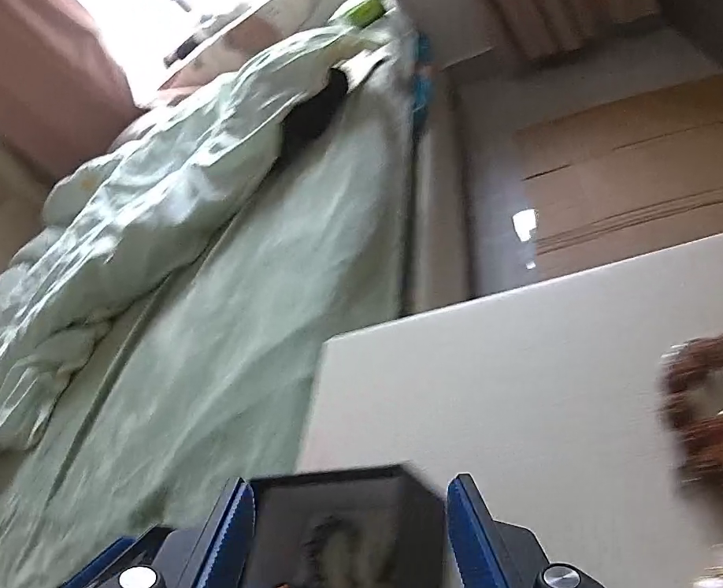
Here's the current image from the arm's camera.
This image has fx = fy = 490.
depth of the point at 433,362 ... 33 centimeters
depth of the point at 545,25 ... 131 centimeters
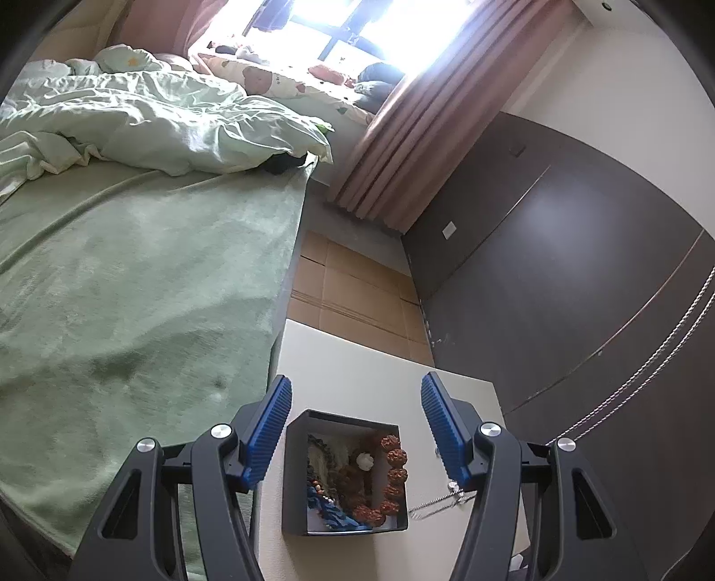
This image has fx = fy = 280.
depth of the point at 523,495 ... 58 centimeters
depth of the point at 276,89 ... 118 centimeters
